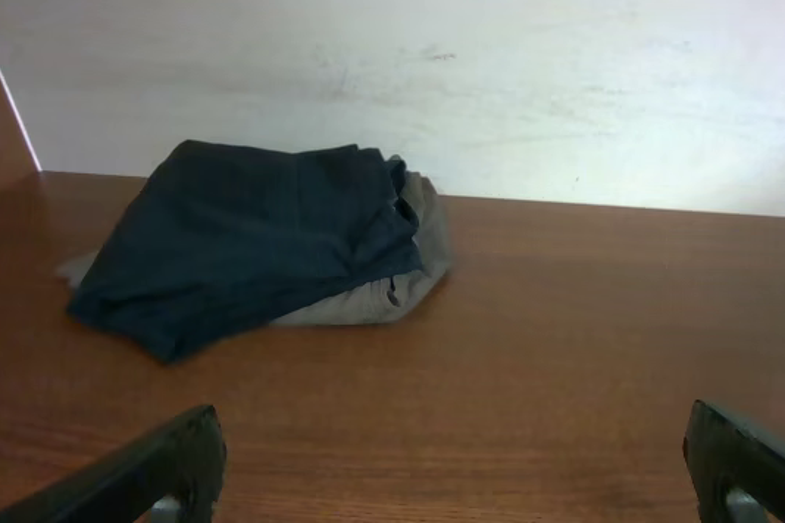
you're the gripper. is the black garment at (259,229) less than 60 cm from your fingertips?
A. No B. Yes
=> B
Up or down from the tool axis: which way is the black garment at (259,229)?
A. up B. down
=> B
